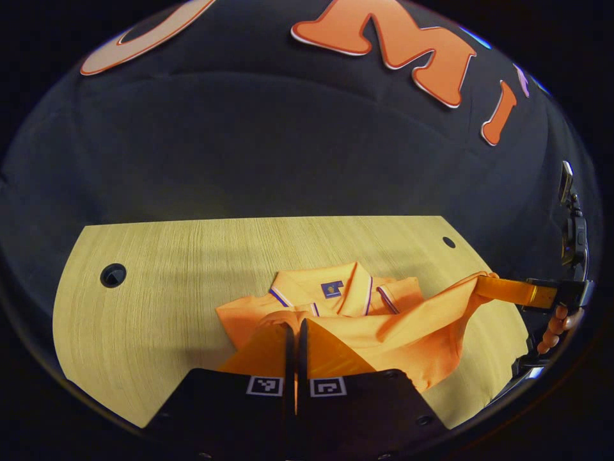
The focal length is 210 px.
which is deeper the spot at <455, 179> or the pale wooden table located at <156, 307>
the spot at <455, 179>
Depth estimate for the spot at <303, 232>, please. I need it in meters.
0.416 m
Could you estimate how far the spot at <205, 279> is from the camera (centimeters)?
27.6 cm
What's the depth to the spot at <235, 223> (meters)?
0.388 m
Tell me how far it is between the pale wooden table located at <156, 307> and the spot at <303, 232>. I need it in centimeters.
31.2 cm
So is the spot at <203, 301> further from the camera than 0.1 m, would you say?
yep
